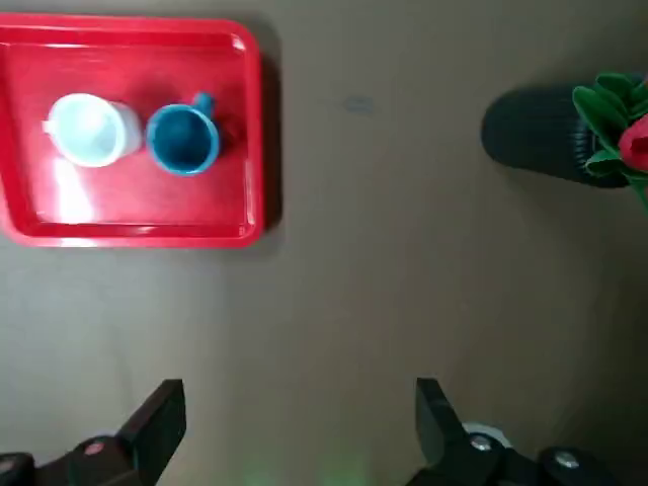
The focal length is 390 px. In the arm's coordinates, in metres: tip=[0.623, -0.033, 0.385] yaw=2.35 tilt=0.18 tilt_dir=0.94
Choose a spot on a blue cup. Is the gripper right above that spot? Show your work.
Blue cup: pixel (183, 141)
Spot straight below the gripper: (311, 202)
Gap right in the image ≈ -0.156 m
Gap up in the image ≈ 0.082 m
Image right, in the arm's axes = (cos(yaw), sin(yaw)) = (cos(2.35), sin(2.35)) = (-0.703, 0.711)
Image up, in the arm's axes = (-sin(yaw), cos(yaw)) = (-0.711, -0.703)
Move = gap right × image right + gap up × image up = -0.156 × (-0.703, 0.711) + 0.082 × (-0.711, -0.703) = (0.051, -0.169) m
Target = tip + move = (0.623, -0.033) + (0.051, -0.169) = (0.674, -0.202) m
Length of the move = √(0.051² + (-0.169)²) = 0.177 m
Lined up (within 0.02 m)? 0.177 ≥ 0.02, so no
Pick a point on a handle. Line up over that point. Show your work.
Handle: pixel (204, 101)
Spot straight below the gripper: (311, 202)
Gap right in the image ≈ -0.115 m
Gap up in the image ≈ 0.125 m
Image right, in the arm's axes = (cos(yaw), sin(yaw)) = (cos(2.35), sin(2.35)) = (-0.703, 0.711)
Image up, in the arm's axes = (-sin(yaw), cos(yaw)) = (-0.711, -0.703)
Move = gap right × image right + gap up × image up = -0.115 × (-0.703, 0.711) + 0.125 × (-0.711, -0.703) = (-0.008, -0.170) m
Target = tip + move = (0.623, -0.033) + (-0.008, -0.170) = (0.615, -0.203) m
Length of the move = √((-0.008)² + (-0.170)²) = 0.170 m
Already lined up (within 0.02 m)? 0.170 ≥ 0.02, so no
